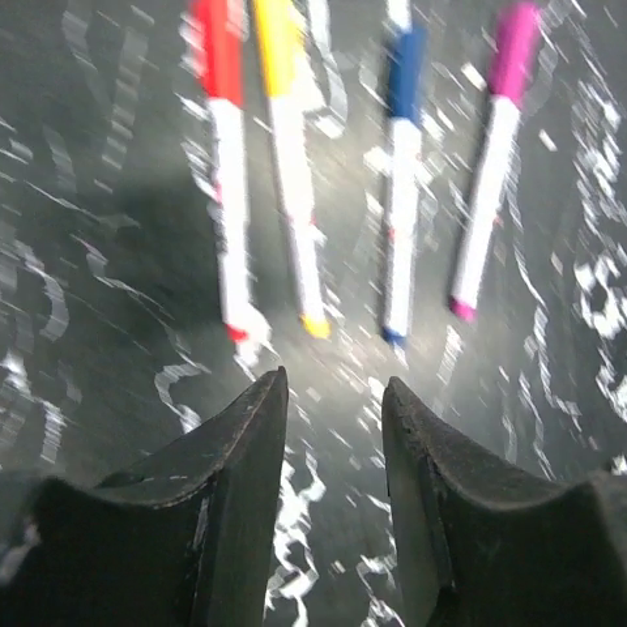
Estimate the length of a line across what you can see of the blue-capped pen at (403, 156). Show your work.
Real size: about 13.8 cm
Endpoints: (396, 346), (408, 31)
Size in pixels = sqrt((408 - 396)^2 + (346 - 31)^2) = 315 px
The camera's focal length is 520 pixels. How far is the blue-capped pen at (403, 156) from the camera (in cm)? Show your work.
Distance from the camera = focal length * real size / size in pixels = 520 * 13.8 / 315 = 22.8 cm
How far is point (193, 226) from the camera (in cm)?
22.0
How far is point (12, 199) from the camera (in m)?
0.203
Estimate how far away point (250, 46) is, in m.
0.209
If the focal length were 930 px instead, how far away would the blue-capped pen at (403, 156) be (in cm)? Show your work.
Distance from the camera = focal length * real size / size in pixels = 930 * 13.8 / 315 = 40.7 cm
